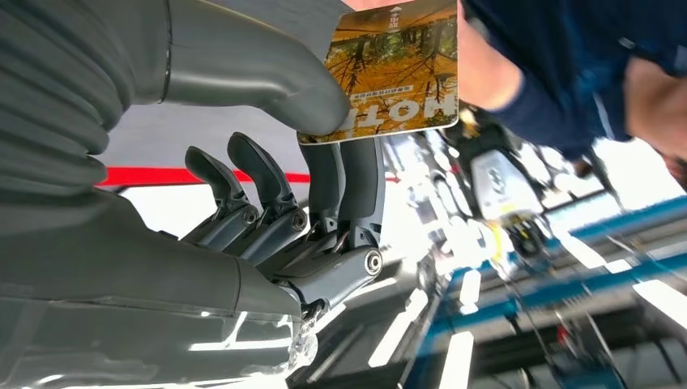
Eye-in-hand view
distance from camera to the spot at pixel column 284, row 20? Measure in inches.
Estimated at 71 inches.
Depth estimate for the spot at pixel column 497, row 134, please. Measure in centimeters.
Close to 181 centimeters.
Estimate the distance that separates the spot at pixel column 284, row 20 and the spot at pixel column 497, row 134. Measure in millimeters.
It's about 1259 millimeters.
